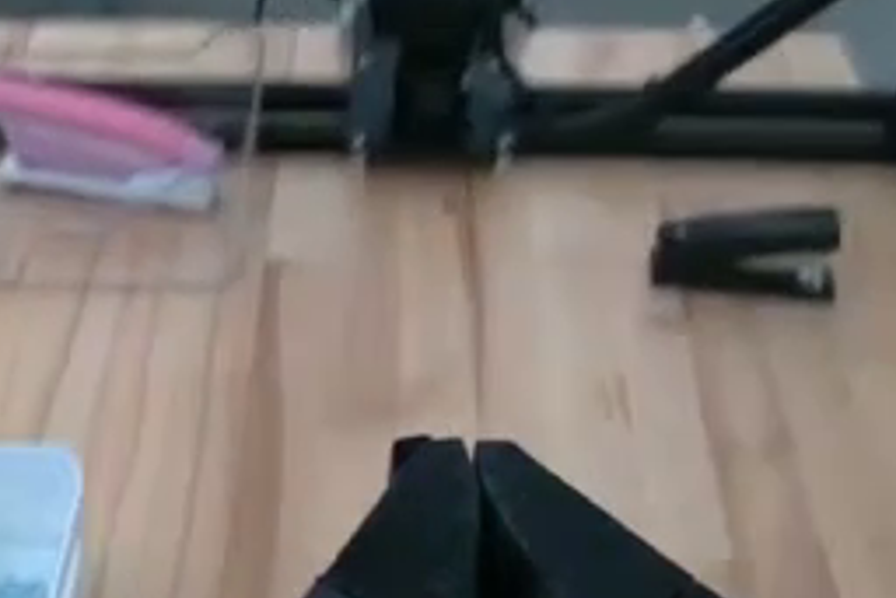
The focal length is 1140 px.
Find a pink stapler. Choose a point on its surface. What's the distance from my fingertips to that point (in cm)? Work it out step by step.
Where the fingertips would meet: at (478, 502), depth ≈ 11.0 cm
Pink stapler: at (96, 148), depth ≈ 78.8 cm
Forward = object depth − fingertip depth = 78.8 − 11.0 = 67.8 cm
Right of the fingertips ≈ -20.2 cm
Down from the fingertips ≈ -12.8 cm
Straight-line distance = √(forward² + right² + down²) = √(67.8² + (-20.2)² + (-12.8)²) = 71.9 cm
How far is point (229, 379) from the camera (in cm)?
69.9
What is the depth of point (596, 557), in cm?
7.9
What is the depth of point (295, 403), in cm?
68.5
